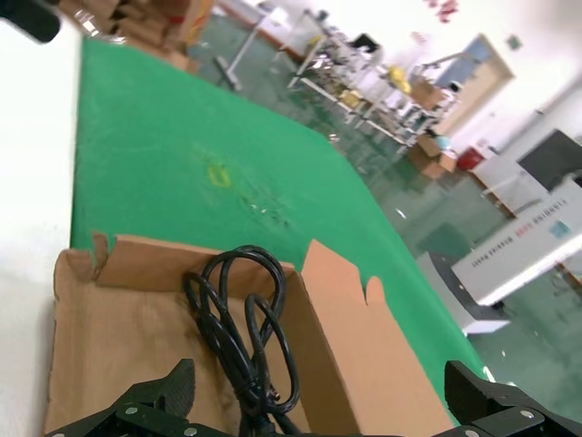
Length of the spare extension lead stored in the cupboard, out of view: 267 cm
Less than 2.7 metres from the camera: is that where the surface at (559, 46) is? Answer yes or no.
No.
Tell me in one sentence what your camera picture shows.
The picture shows a bundled black cable in an open cardboard box on a work surface, with a cluttered workshop-like room behind it.
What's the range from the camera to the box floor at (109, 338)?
Approximately 0.25 metres.
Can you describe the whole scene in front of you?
An open cardboard box holding a bundled black cable sits close to the camera, with dark gripper fingers at the bottom edge of the view. Behind it is a green surface next to a white one. The blurry, tilted background shows a room with a shiny greenish floor, cluttered carts, more cardboard boxes and a white box with writing on it.
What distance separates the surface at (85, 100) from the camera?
Approximately 0.43 metres.
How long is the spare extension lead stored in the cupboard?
The spare extension lead in the cupboard is 267 cm long.
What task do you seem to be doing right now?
I seem to be packing a black cable into an open cardboard box or taking it out.
